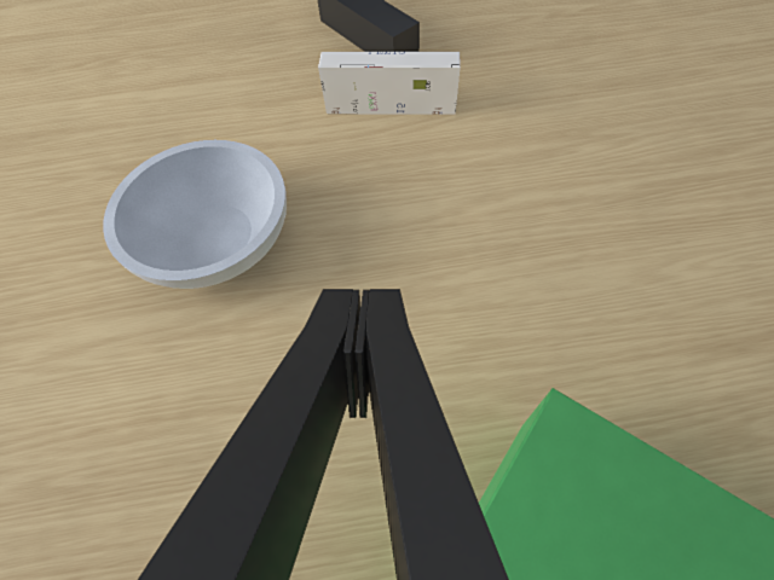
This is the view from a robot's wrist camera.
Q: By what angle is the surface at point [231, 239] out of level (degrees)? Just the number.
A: 0
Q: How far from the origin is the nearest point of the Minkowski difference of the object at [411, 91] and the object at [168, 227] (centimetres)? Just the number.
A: 6.5
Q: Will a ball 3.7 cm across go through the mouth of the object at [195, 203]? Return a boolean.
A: true
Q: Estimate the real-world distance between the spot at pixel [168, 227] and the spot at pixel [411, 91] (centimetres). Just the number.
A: 15.6
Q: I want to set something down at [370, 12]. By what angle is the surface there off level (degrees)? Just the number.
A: 1
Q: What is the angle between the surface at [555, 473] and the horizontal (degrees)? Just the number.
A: 0
